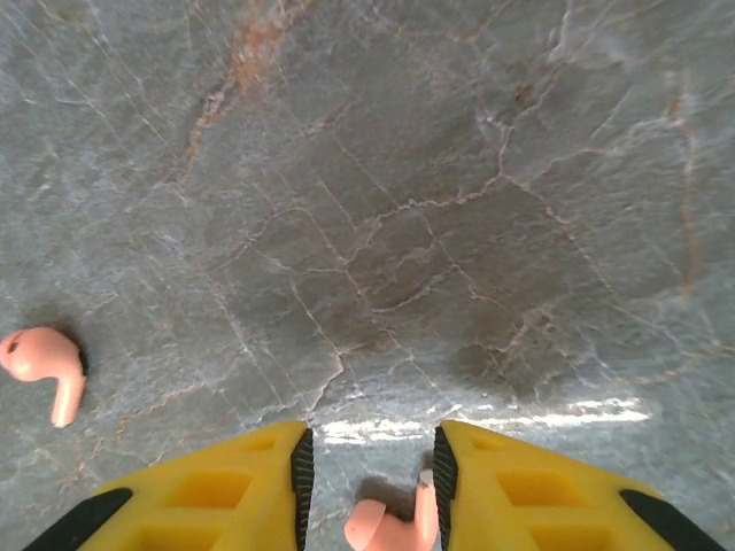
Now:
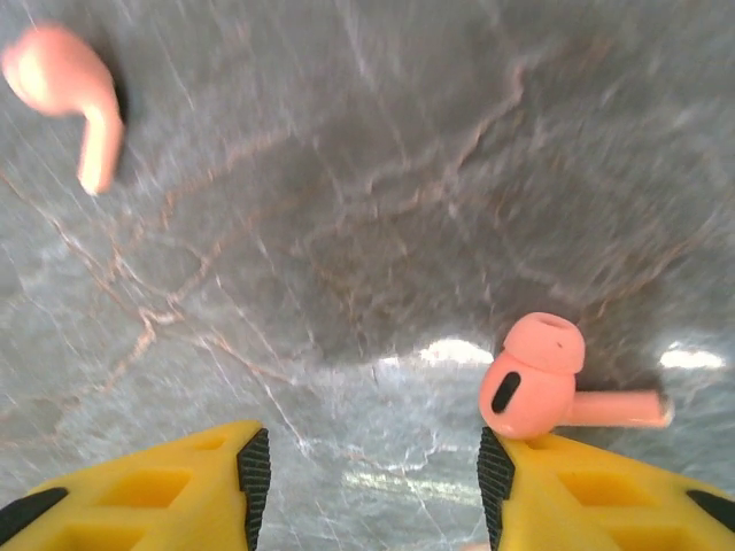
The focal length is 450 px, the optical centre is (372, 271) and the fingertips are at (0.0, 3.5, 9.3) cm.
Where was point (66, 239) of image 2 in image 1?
[38, 451]
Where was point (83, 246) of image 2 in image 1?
[52, 456]
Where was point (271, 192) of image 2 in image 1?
[195, 421]
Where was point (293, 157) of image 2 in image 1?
[208, 400]
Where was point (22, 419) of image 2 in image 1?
out of view
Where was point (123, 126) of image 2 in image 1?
[85, 379]
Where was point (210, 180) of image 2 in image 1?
[151, 412]
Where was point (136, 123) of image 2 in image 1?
[95, 376]
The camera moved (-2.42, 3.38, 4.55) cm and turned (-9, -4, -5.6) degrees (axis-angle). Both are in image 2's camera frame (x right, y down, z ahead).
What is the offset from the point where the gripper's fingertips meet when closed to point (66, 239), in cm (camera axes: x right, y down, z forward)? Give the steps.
Match in image 1: (38, 451)
Lens distortion: small
Without the rotation = (38, 451) rotated by (9, 4, 5.6) degrees = (86, 339)
Shift in y = 339 − 239 = 100 px
Pixels from centre = 339 − 271 = 68 px
Depth = (focal length × move down − pixels from centre × move ahead) ÷ shift = (450 × 3.38 − 68 × 4.55) ÷ 100 = (1521 − 309.4) ÷ 100 = 1211.6 ÷ 100 = 12.1 cm
Right of the camera = (x − centre x) × depth ÷ focal length = (66 − 372) × 12.1 ÷ 450 = -8.2 cm
Down from the camera = (y − centre y) × depth ÷ focal length = (239 − 271) × 12.1 ÷ 450 = -0.9 cm
From the fingertips = (right, down, depth) − fingertips = (-8.2, -0.9, 12.1) − (0.0, 3.5, 9.3) = (-8.2, -4.4, 2.8) cm
Would the fingertips close on that exact spot? no
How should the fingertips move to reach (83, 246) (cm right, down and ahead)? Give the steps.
Match in image 1: (52, 456)
Lens distortion: small
Without the rotation = (52, 456) rotated by (9, 4, 5.6) degrees = (98, 344)
Shift in y = 344 − 246 = 98 px
Pixels from centre = 344 − 271 = 73 px
Depth = (focal length × move down − pixels from centre × move ahead) ÷ shift = (450 × 3.38 − 73 × 4.55) ÷ 98 = (1521 − 332.15) ÷ 98 = 1188.85 ÷ 98 = 12.1 cm
Right of the camera = (x − centre x) × depth ÷ focal length = (83 − 372) × 12.1 ÷ 450 = -7.8 cm
Down from the camera = (y − centre y) × depth ÷ focal length = (246 − 271) × 12.1 ÷ 450 = -0.7 cm
From the fingertips = (right, down, depth) − fingertips = (-7.8, -0.7, 12.1) − (0.0, 3.5, 9.3) = (-7.8, -4.2, 2.8) cm
Would the fingertips close on that exact spot? no
